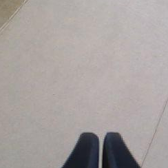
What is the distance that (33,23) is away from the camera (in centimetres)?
37.7

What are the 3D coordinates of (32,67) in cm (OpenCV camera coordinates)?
(-5.2, -1.6, 34.3)

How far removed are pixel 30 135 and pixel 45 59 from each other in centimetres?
8.4

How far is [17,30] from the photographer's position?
371mm

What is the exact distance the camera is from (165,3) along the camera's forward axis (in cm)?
39.6

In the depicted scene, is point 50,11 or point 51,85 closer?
point 51,85

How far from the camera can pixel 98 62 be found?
0.348 meters

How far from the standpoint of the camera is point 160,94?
326 millimetres

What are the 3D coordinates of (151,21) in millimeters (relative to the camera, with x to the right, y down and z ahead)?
(77, -71, 380)

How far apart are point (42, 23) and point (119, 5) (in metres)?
0.093

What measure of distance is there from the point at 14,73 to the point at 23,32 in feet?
0.177

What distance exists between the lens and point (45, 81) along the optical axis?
0.334 meters

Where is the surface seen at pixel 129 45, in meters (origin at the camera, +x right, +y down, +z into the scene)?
(0.048, -0.041, 0.360)

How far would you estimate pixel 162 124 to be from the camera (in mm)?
309

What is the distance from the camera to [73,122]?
310 mm

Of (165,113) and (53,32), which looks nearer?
(165,113)

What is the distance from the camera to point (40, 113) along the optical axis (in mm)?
315

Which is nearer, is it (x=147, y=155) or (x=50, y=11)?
(x=147, y=155)

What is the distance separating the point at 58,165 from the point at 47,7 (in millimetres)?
187

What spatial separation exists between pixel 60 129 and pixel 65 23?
0.424 ft

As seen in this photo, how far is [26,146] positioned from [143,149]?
0.101 meters
